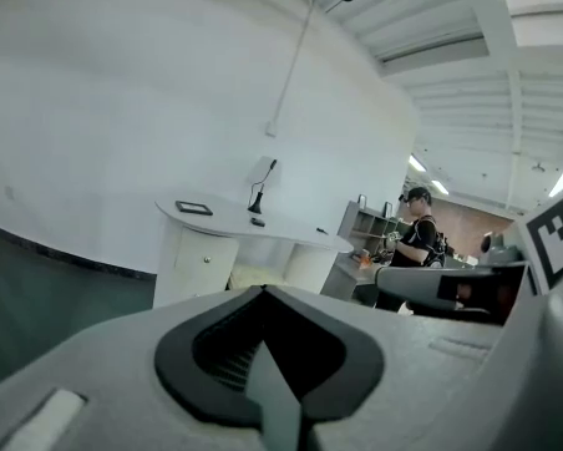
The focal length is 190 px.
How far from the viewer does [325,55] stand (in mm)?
1204

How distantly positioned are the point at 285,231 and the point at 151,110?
3.641 ft

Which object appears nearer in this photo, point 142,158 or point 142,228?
point 142,158

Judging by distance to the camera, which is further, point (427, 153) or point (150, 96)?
point (427, 153)

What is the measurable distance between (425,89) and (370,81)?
0.859 metres

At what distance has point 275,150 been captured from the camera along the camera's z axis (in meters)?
1.322

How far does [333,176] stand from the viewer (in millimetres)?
1663

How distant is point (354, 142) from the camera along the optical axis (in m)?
1.653

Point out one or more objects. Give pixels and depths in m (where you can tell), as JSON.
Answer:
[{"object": "person", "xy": [416, 241]}, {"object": "white desk", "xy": [233, 217]}, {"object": "rounded pedestal", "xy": [193, 264], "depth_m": 0.804}]

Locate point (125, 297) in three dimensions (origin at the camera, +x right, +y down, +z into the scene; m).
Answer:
(-1.024, 0.524, 1.011)

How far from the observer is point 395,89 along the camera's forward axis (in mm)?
1707

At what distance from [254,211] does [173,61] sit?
1.128m

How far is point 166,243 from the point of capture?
2.755 ft

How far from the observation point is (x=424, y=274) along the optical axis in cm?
14.1

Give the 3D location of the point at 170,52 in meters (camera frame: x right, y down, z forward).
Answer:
(-0.690, -1.058, 0.748)

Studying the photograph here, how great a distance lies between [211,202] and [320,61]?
1.458 m

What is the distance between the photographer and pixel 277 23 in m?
0.935
